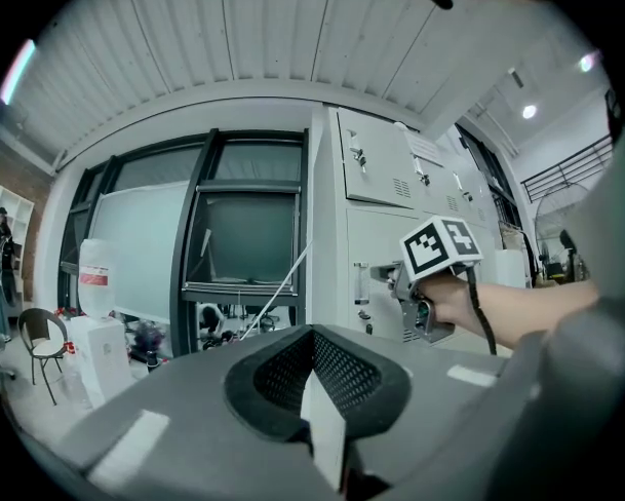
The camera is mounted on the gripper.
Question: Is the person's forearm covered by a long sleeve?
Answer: No, it is bare.

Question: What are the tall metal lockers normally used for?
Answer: Storing belongings securely.

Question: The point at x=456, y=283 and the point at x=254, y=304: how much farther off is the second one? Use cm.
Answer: 78.2 cm

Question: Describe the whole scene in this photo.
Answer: A wide fisheye view shows an indoor room with a white ribbed ceiling, dark-framed windows and tall pale metal lockers. On the right, an arm reaches toward the lockers holding a device with a black-and-white patterned cube on it. A dark gripper is at the bottom, and a chair and a white water dispenser stand on the left.

